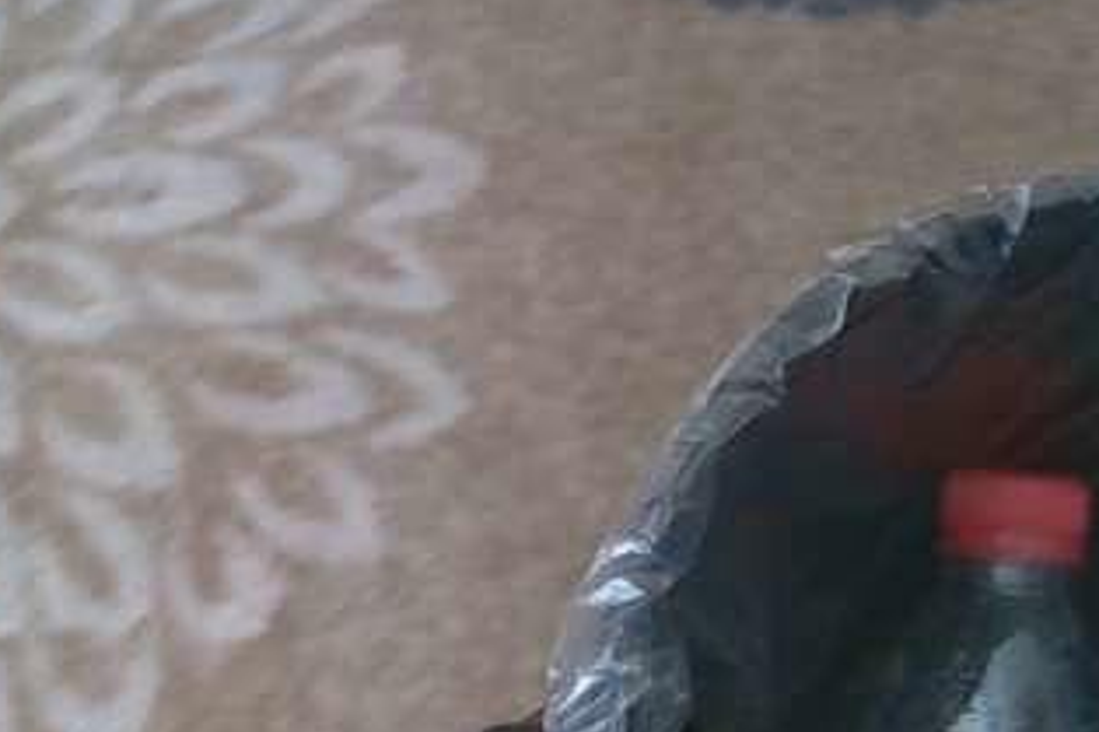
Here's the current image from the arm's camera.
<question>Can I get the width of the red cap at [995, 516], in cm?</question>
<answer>About 1.6 cm.</answer>
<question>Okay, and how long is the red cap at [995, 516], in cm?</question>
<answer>About 2.6 cm.</answer>
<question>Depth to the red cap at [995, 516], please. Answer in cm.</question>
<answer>About 24.5 cm.</answer>
